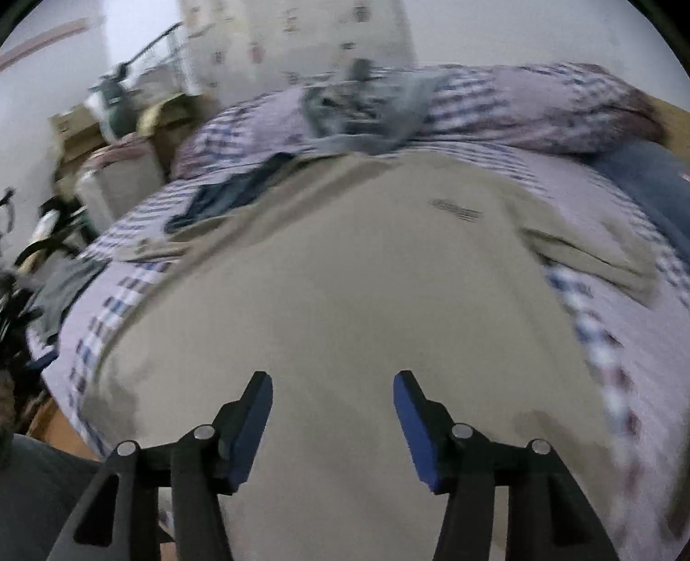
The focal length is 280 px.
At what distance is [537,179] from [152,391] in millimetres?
741

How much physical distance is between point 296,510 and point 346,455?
5.0cm

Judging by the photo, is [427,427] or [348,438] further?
[348,438]

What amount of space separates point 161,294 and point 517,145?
916mm

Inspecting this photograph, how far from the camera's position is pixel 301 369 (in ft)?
0.70

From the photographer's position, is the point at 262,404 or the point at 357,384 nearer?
the point at 262,404

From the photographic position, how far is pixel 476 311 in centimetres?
23.6

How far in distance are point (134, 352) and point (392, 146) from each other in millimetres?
699

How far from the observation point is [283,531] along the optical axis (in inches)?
4.57

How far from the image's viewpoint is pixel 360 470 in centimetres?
14.7

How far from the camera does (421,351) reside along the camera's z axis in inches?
8.40

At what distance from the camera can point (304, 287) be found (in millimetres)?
294

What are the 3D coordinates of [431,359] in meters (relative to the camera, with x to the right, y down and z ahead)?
(0.068, 0.060, 0.205)

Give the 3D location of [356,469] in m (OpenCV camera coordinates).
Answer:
(0.008, 0.117, 0.148)

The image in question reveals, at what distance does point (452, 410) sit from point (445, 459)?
12.1cm

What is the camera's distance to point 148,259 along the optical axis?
40.9 cm

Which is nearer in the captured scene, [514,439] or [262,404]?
[262,404]

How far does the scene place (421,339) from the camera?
0.728 feet

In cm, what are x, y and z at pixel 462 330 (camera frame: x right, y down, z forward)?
(10.0, 4.1, 22.2)

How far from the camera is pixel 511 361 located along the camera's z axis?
0.19 m

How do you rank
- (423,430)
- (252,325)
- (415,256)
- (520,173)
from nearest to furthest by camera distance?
1. (423,430)
2. (252,325)
3. (415,256)
4. (520,173)

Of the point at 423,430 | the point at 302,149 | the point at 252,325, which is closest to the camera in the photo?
the point at 423,430

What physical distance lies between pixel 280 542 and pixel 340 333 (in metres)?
0.17
